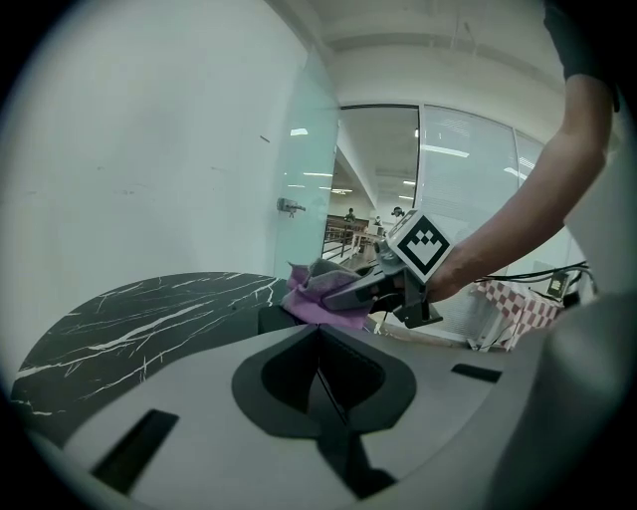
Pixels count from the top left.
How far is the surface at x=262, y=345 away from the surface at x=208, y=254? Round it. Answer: Around 77 cm.
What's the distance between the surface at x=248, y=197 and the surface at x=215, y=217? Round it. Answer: My estimate is 22 cm.
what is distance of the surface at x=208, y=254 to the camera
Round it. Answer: Maybe 65 cm.
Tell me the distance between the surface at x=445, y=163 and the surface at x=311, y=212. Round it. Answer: Looks like 142 cm.
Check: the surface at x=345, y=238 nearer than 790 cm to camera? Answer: Yes.
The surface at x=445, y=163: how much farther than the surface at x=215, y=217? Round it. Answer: It's 41 cm farther away.
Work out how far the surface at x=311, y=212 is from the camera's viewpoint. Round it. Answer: That's 139 cm.
